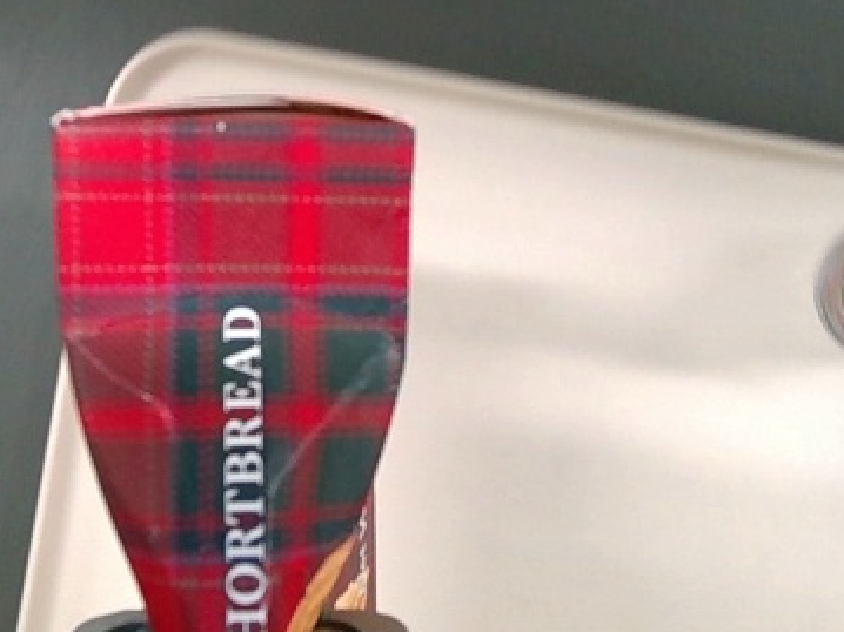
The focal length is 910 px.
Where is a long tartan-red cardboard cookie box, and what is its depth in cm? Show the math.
Location: (238, 400)
Edges: (92, 461), (377, 461)
Size in pixels = 377 - 92 = 285 px
Physical size ≈ 3.2 cm
Depth = focal length × physical size / size in pixels = 910 × 3.2 / 285 = 10.2 cm
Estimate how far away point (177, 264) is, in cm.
10.0
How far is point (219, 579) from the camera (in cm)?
10.1
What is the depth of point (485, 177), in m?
0.34
